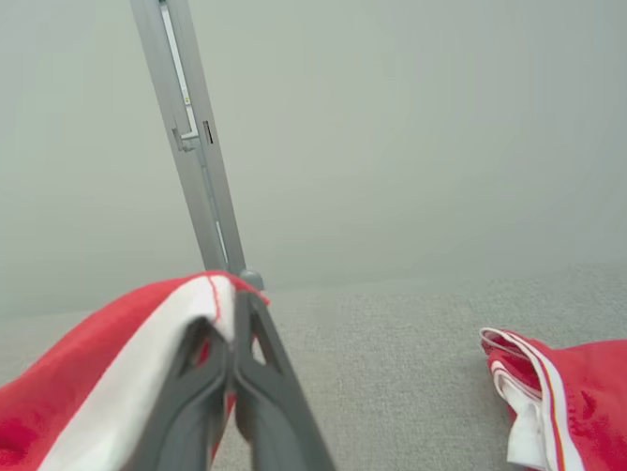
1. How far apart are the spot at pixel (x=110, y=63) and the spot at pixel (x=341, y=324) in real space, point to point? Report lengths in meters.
0.472m.
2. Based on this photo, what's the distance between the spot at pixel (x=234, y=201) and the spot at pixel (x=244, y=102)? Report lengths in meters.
0.143m.
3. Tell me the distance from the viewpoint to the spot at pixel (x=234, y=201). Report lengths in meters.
0.693m.
